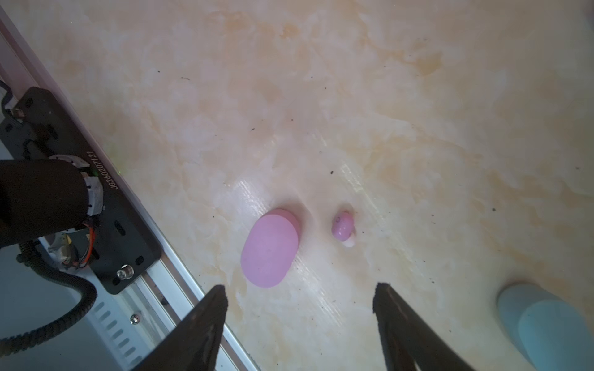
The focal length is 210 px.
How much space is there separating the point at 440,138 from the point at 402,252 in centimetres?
9.2

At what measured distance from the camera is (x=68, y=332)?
23.0 centimetres

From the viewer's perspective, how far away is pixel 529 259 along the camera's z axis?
16.4 cm

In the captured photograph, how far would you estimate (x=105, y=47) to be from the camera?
7.75 inches

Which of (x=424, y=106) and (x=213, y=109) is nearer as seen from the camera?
(x=424, y=106)

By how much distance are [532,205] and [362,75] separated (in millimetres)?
162

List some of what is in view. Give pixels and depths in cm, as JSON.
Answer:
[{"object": "cream marbled table", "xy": [353, 96], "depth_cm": 17.1}, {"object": "lilac bean-shaped plastic earbud", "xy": [342, 229], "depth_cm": 16.8}, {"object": "light blue oval case", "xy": [543, 324], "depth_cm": 14.4}, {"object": "lilac oval plastic charging case", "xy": [270, 249], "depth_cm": 16.5}]

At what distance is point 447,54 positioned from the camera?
6.28 inches

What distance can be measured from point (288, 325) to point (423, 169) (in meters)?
0.177

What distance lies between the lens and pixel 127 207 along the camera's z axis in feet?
0.655

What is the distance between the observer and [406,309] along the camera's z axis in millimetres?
77

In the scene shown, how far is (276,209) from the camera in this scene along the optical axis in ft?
0.592

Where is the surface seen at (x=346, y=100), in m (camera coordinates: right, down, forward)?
(0.039, -0.061, 0.172)

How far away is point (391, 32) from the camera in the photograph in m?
0.163

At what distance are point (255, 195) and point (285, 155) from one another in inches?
1.74

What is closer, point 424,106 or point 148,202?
point 424,106

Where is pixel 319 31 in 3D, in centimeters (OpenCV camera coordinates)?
(1.7, -11.3, 17.0)

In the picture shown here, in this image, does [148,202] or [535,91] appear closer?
[535,91]
